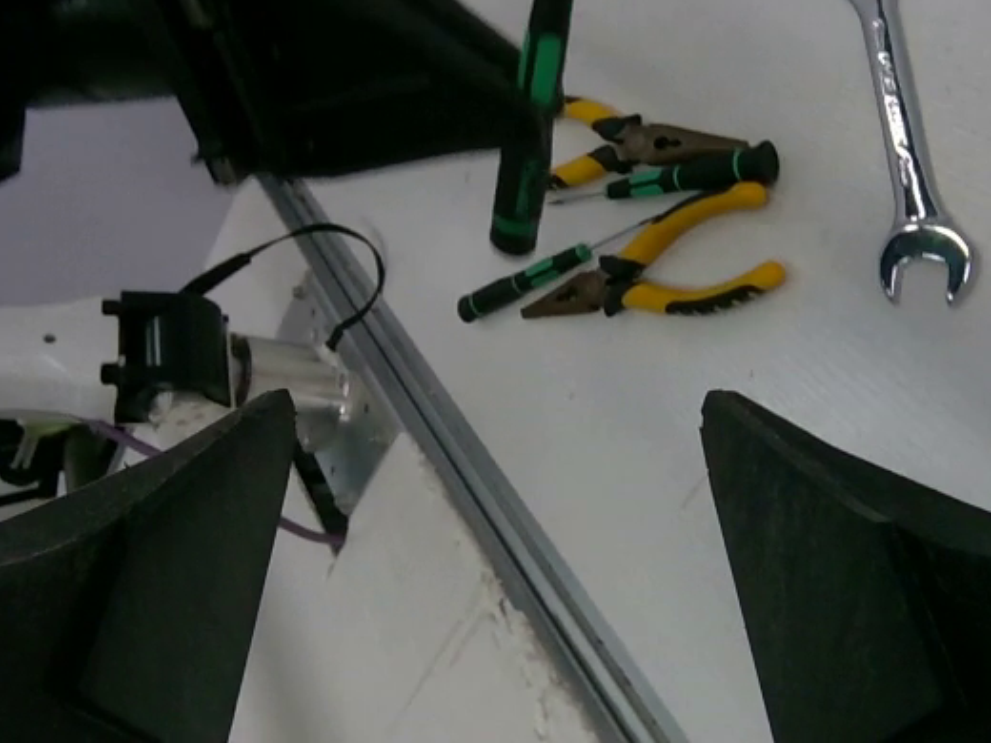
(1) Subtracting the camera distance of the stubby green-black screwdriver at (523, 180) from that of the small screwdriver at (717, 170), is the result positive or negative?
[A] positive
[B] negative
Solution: [A] positive
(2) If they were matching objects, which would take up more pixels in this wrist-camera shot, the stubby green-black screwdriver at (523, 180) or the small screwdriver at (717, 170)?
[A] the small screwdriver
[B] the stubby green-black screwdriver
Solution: [B] the stubby green-black screwdriver
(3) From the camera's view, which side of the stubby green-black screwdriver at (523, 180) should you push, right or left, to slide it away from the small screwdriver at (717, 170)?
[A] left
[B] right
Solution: [B] right
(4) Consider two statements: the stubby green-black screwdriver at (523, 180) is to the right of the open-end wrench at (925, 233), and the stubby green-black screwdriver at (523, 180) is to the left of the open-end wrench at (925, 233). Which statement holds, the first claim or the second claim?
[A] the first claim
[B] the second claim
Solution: [B] the second claim
